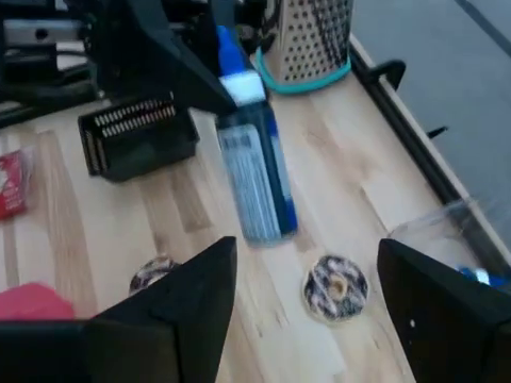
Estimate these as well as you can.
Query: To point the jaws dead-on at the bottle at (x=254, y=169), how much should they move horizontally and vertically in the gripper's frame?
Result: 0.023 m left; 0.000 m up
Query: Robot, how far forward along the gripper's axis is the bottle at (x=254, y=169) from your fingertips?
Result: 0.089 m
